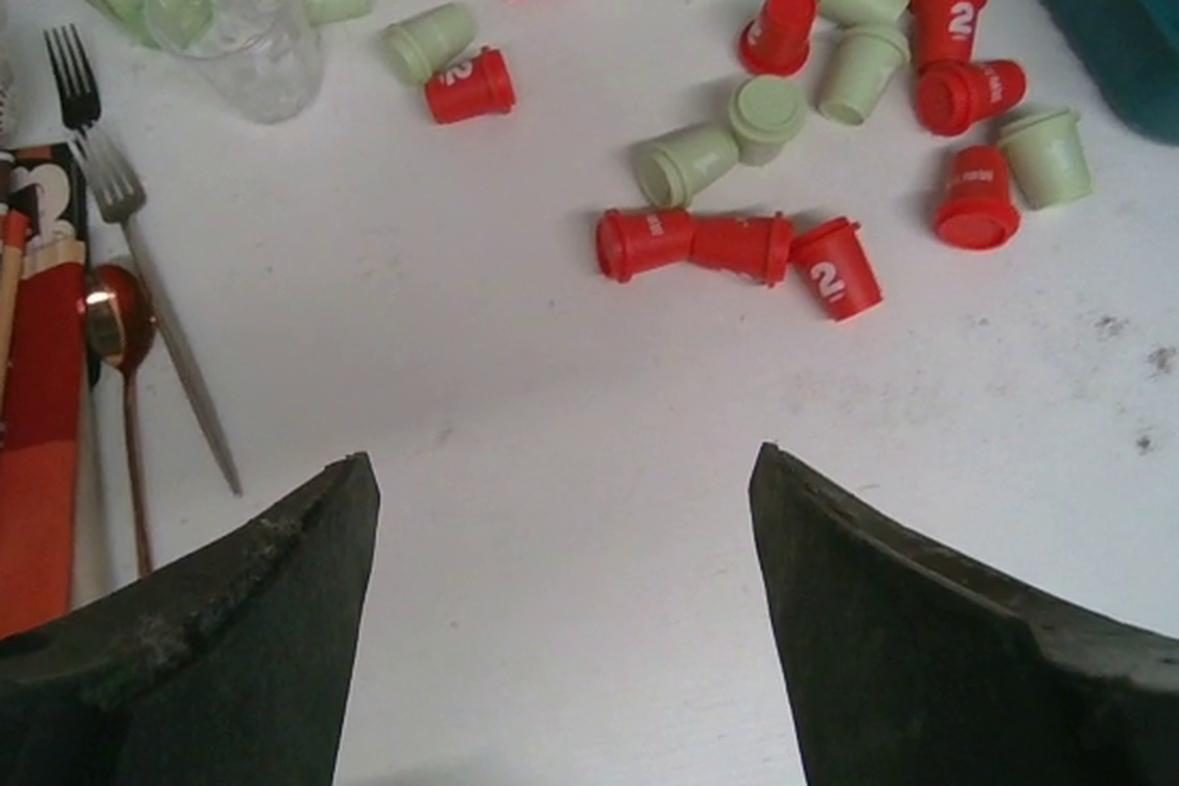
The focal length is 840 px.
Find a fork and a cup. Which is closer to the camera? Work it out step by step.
Fork: at (116, 186), depth ≈ 46.1 cm
Cup: at (876, 52), depth ≈ 40.7 cm
Comparison: 40.7 < 46.1
Answer: cup
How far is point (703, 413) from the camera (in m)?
0.398
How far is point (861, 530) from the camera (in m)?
0.098
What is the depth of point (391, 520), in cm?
40.1
